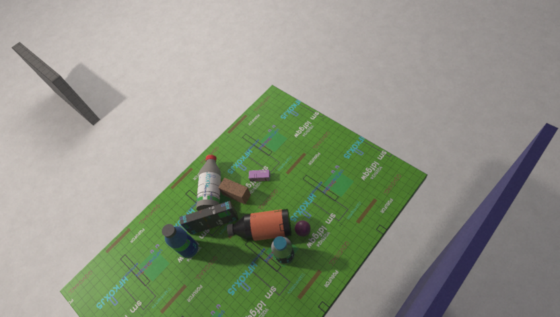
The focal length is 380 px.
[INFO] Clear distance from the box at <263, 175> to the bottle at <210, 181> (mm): 79
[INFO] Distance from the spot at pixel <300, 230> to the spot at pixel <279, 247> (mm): 101
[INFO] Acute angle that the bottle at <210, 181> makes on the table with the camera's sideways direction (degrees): 88
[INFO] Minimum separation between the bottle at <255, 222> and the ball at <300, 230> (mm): 10
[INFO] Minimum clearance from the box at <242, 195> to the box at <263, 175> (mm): 34
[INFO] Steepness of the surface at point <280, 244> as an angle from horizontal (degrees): 1
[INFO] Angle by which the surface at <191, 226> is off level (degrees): 90
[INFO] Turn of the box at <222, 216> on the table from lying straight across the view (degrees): 16
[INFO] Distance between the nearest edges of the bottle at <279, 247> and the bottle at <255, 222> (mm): 14
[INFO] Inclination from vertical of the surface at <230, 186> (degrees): 90
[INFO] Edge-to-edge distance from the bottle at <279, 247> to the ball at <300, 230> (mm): 33
